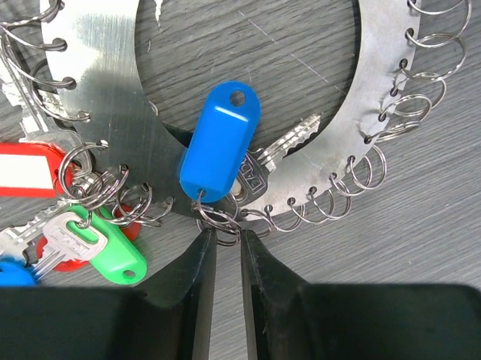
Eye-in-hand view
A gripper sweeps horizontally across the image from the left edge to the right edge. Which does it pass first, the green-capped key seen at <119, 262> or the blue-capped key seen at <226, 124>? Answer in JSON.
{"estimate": "the green-capped key"}
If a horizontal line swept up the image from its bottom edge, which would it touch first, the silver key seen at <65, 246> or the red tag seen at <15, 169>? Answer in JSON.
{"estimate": "the silver key"}
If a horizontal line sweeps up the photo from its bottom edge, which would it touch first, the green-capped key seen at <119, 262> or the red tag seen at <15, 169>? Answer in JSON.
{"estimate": "the green-capped key"}
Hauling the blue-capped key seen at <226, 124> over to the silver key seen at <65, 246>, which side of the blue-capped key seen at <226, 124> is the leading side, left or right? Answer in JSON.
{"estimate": "left"}
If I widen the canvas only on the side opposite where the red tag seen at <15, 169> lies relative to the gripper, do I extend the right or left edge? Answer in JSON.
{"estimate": "right"}
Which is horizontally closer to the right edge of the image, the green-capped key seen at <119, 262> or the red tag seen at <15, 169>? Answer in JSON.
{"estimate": "the green-capped key"}
